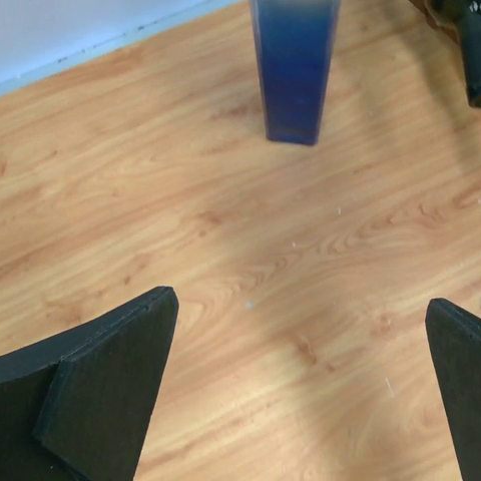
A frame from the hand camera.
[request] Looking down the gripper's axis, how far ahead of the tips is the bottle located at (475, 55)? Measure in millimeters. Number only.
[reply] 265
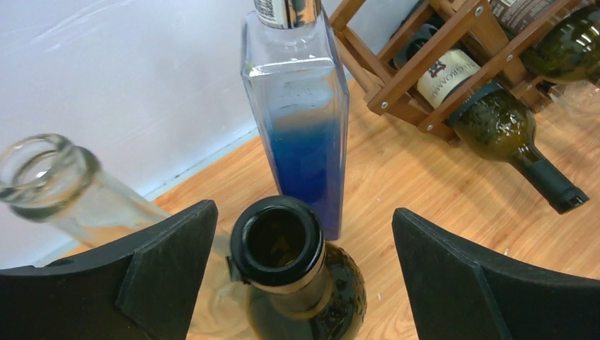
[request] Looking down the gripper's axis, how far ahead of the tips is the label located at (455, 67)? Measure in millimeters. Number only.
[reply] 261
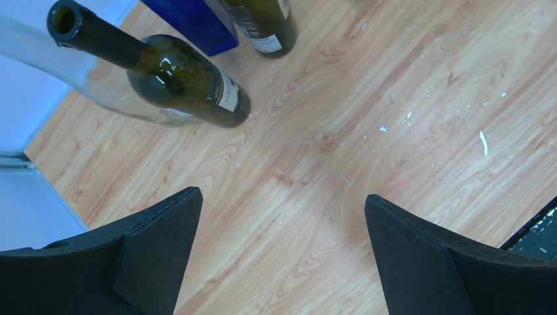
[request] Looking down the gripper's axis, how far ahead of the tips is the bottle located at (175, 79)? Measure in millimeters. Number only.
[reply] 152
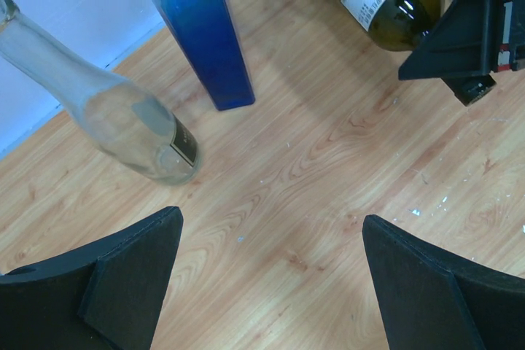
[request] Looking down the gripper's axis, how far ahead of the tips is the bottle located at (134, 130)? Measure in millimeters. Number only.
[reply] 142
